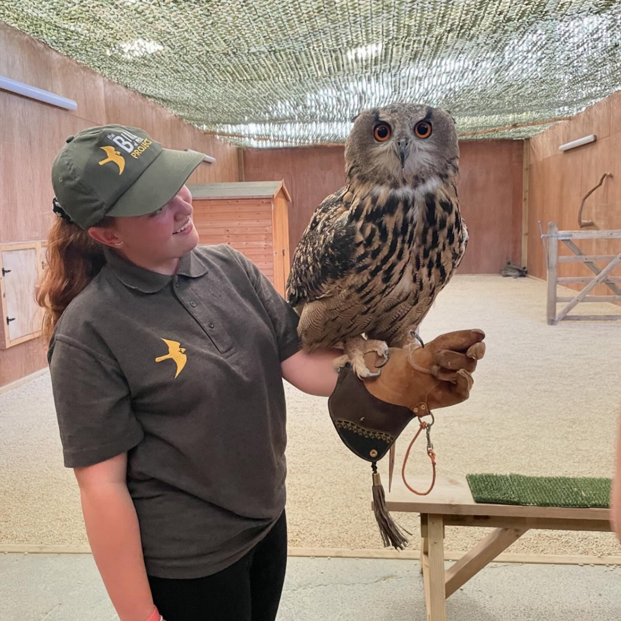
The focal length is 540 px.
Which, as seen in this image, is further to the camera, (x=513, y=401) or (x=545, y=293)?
(x=545, y=293)

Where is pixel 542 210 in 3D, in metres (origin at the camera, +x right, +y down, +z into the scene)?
(3.67, -1.58, 8.49)

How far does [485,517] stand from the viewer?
62.7 inches

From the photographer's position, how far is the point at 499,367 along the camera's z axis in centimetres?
397

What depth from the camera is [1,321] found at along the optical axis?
3.46 metres

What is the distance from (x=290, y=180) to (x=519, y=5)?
645cm

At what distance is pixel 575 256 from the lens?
5.59 m

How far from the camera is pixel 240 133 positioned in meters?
7.08

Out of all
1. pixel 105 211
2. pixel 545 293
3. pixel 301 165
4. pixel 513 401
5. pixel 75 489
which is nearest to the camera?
pixel 105 211

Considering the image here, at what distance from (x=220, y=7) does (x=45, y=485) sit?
265 centimetres

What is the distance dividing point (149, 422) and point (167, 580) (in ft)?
0.98

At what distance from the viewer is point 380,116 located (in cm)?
108

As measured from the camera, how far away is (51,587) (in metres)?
1.84

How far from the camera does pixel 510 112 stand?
6020mm

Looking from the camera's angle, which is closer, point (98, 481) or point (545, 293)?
point (98, 481)

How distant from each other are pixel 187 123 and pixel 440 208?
6314 mm

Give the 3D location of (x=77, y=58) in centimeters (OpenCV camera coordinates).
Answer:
(-178, -192, 411)

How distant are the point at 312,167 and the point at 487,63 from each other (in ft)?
17.4

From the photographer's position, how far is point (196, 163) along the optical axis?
928mm

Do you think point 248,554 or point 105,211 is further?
point 248,554

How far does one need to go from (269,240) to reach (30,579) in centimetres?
381

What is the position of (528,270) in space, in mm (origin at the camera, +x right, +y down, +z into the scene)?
(3709, -688, 9148)

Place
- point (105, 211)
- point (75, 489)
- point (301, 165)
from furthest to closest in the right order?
point (301, 165)
point (75, 489)
point (105, 211)
